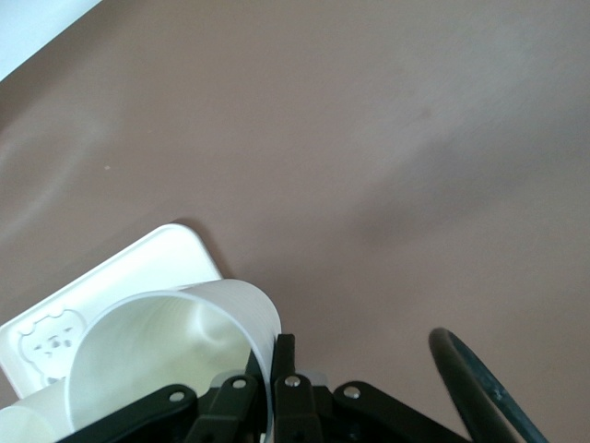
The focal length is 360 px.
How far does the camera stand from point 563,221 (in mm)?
312

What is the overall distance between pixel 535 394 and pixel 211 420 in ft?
1.19

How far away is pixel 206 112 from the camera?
1.183 feet

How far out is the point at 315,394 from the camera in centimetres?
11.7

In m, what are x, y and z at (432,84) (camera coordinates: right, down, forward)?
(0.122, -0.125, 0.320)

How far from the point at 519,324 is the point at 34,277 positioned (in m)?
0.53

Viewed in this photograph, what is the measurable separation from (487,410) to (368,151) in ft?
0.87

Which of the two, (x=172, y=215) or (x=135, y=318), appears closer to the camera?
(x=135, y=318)

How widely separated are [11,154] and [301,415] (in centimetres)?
47.5

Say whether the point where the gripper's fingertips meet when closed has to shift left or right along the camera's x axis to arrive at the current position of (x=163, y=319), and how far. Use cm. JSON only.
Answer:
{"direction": "left", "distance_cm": 5.9}

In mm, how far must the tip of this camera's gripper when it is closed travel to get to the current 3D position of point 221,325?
58

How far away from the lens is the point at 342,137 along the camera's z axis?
0.34 m

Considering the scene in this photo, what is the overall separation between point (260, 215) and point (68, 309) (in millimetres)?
262

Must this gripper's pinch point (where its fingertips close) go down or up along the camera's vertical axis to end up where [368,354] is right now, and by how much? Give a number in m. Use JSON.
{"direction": "down", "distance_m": 0.073}

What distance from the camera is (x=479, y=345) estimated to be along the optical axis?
0.34 meters

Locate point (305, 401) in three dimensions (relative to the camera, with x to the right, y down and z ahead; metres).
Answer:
(0.002, 0.053, 0.106)

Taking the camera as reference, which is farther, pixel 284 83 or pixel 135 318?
pixel 284 83

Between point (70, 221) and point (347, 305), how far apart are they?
0.32 metres

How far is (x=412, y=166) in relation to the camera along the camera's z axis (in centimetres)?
33.1

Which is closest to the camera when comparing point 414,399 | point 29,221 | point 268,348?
point 268,348

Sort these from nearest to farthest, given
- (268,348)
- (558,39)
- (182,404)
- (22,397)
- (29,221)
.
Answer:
1. (182,404)
2. (268,348)
3. (558,39)
4. (29,221)
5. (22,397)

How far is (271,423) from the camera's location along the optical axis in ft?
0.42

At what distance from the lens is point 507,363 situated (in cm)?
33.4

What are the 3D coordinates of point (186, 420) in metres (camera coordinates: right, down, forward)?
(-0.033, 0.059, 0.106)

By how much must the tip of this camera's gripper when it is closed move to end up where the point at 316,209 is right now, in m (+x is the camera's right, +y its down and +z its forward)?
(0.030, -0.073, 0.187)

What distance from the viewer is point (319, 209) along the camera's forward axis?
351 millimetres
